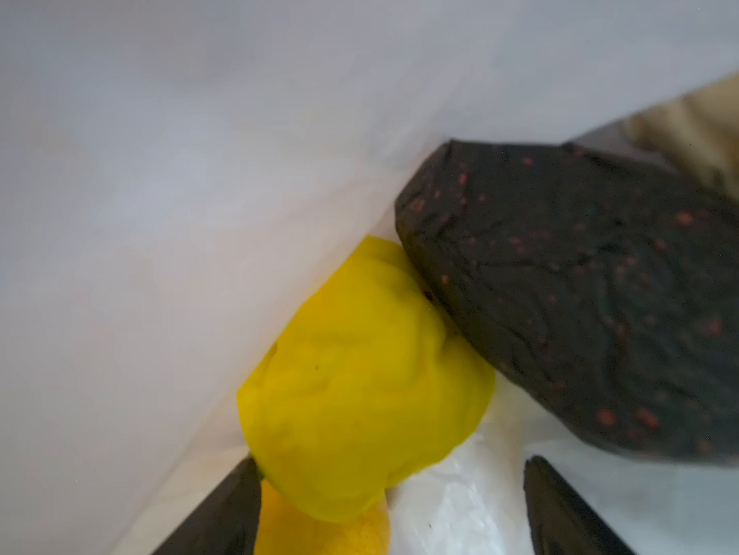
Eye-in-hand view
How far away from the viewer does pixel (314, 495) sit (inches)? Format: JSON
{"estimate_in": 3.7}

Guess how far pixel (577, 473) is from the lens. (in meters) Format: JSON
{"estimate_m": 0.103}

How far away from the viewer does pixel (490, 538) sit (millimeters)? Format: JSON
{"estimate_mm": 120}

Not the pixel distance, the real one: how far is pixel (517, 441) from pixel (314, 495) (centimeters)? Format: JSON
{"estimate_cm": 6.7}

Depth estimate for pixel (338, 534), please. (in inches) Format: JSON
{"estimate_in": 4.3}

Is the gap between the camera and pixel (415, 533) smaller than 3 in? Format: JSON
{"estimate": false}

